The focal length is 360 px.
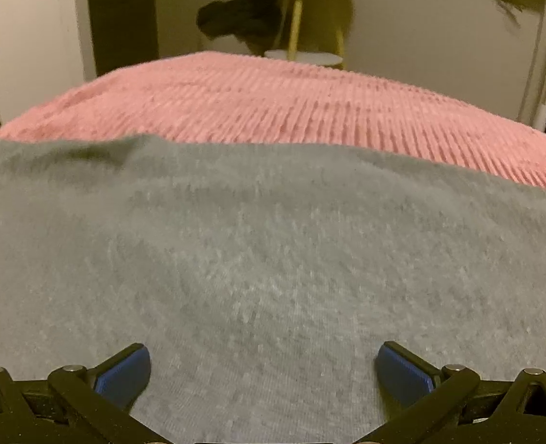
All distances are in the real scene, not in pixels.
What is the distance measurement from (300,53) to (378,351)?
181.0cm

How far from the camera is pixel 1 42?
2.866 feet

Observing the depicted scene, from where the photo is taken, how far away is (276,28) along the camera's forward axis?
170.7 cm

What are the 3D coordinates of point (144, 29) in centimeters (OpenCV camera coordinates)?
(-93.9, -147.5, 233.8)

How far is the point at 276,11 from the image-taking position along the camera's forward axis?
1.714 metres

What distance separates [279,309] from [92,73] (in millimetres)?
1532

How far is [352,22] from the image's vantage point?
1727 millimetres

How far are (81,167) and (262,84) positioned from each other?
31.0 cm

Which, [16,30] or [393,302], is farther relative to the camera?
[16,30]

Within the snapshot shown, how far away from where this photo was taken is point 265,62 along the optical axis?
1.994 feet

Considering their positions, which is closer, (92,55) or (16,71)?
(16,71)

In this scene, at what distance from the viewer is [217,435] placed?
4.64 inches

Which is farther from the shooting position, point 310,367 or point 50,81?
point 50,81

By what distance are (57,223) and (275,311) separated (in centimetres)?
15.8

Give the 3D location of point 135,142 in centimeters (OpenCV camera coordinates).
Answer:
(-11.7, -7.0, 29.3)

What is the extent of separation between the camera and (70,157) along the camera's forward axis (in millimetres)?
268

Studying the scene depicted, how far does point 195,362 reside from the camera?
14.6 centimetres

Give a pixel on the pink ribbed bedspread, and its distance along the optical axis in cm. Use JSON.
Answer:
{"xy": [310, 99], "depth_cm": 44.7}
